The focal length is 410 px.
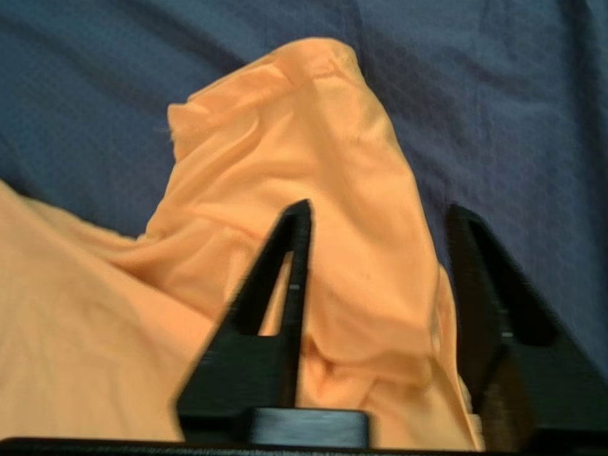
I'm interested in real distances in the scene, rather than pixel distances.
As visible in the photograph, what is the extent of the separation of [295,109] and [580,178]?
0.505 feet

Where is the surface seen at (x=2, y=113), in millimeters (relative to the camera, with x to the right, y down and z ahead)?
(-229, -88, 336)

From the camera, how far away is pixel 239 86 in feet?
0.795

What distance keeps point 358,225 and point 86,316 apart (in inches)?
8.26

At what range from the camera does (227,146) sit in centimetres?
24.7

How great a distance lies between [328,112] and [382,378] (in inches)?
5.52

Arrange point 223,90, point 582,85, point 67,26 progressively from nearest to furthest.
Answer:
point 582,85 → point 223,90 → point 67,26

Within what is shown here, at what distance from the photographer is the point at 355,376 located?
207 millimetres

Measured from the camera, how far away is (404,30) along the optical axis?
219 millimetres

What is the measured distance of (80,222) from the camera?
0.960ft

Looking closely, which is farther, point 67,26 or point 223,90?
point 67,26

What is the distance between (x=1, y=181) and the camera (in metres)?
0.336

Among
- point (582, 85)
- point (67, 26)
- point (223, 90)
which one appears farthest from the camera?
point (67, 26)

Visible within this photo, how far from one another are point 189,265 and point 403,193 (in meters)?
0.139

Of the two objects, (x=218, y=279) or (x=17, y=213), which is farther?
(x=17, y=213)

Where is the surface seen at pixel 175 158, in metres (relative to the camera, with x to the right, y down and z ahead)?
(-0.083, -0.046, 0.276)

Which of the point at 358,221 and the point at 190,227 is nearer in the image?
the point at 358,221

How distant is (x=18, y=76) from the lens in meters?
0.330

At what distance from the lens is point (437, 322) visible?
0.178 metres

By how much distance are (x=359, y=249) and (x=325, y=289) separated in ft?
0.086

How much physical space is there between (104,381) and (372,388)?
19.5cm

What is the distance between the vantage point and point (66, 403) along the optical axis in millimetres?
308

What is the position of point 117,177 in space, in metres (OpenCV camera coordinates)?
(-0.127, -0.035, 0.294)
